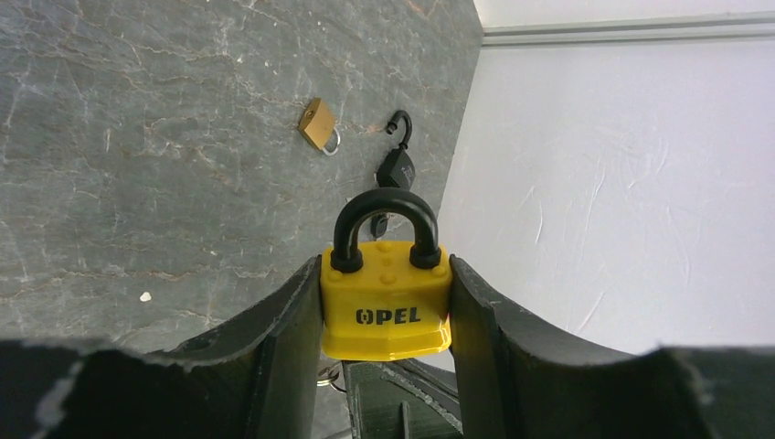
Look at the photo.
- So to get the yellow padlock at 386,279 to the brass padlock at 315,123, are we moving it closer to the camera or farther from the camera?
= farther
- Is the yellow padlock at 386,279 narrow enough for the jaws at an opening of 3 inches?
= yep
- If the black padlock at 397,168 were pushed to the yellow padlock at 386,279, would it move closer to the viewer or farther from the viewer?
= closer
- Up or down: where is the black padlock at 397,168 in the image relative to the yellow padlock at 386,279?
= up
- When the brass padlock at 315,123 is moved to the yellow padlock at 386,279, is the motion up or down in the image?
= down
